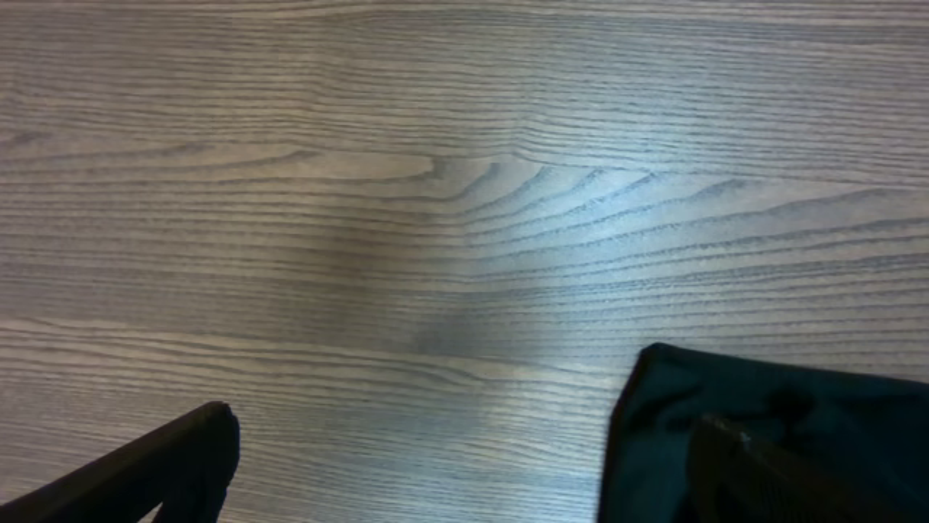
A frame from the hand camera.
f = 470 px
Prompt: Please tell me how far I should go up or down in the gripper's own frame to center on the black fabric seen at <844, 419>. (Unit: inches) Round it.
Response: The up/down offset of the black fabric seen at <844, 419> from the tool axis, in the end effector's frame, is 5 inches down.

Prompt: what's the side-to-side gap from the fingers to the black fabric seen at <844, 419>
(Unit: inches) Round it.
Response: Centering the tool tip on the black fabric seen at <844, 419> calls for a sideways translation of 9 inches right.

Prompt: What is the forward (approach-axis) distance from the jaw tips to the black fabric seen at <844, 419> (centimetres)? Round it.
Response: The fingertips would draw level with the black fabric seen at <844, 419> after a forward move of 14 centimetres.

